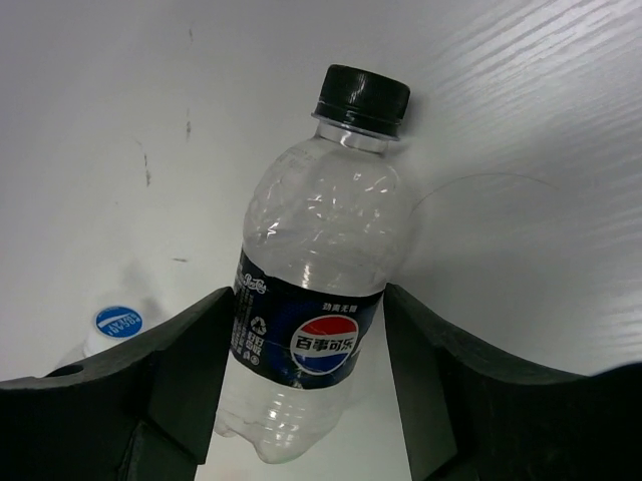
For pixel 14,138 and pixel 210,149, whose distance to the camera is larger?
Answer: pixel 14,138
Please determine how far apart pixel 14,138 and pixel 210,149 are. Roughly is fine. Say it as you would aloud.
Answer: one hundred eighty-six millimetres
By what amount is pixel 208,265 deeper than pixel 231,409? Roughly is fine. Say it as you would aloud.
Answer: seventy-six millimetres
